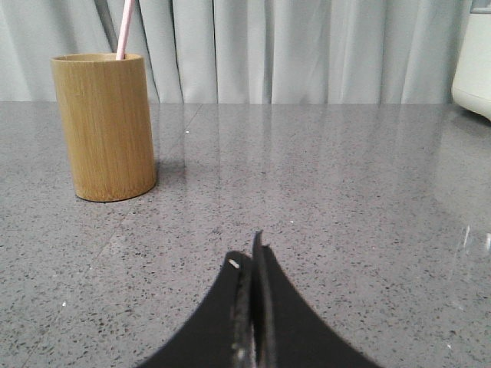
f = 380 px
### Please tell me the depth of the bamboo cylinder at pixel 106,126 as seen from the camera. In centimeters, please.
33.6 centimeters

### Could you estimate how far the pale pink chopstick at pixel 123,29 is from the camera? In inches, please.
15.0 inches

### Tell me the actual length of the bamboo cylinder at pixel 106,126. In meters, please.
0.149 meters

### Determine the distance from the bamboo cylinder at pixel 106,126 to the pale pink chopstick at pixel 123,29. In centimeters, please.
11.3 centimeters

